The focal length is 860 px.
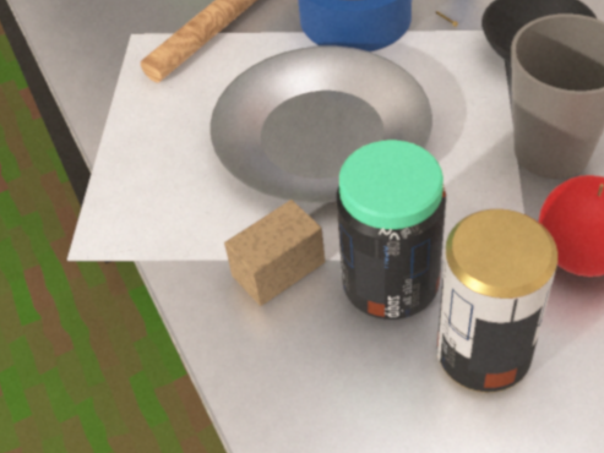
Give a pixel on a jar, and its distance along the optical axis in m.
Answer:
[391,228], 0.535 m

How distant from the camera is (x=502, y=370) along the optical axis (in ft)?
1.803

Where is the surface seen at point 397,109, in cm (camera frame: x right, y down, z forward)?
(8.2, -10.0, 73.8)

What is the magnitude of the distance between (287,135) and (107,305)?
1.115 m

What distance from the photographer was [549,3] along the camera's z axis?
795 mm

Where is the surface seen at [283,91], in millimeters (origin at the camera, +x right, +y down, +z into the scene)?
(-16, -120, 767)

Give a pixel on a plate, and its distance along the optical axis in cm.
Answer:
[314,118], 74.8 cm

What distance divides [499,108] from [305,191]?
19.5 centimetres

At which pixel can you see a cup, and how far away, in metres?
[558,115], 0.624 metres

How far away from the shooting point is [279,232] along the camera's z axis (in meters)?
0.622

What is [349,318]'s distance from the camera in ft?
2.044

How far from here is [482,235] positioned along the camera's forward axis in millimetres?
508

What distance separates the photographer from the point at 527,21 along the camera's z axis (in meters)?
0.802

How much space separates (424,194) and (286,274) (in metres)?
0.141

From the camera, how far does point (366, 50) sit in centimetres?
80.1

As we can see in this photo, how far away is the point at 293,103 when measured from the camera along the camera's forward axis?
2.498 feet
